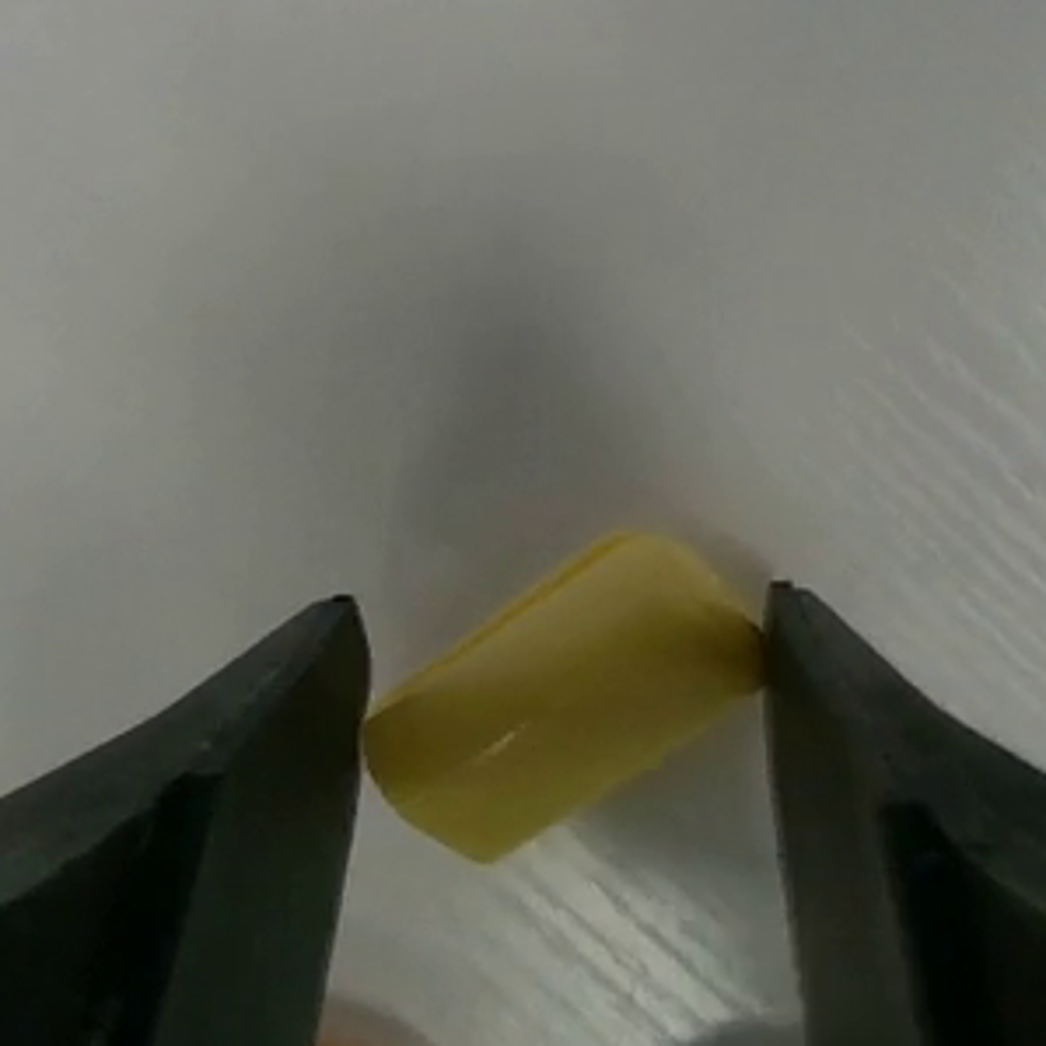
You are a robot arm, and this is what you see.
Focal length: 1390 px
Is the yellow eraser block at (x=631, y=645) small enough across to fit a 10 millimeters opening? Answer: no
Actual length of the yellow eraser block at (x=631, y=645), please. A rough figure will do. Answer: about 41 millimeters
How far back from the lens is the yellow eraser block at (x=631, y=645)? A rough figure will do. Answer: about 141 millimeters
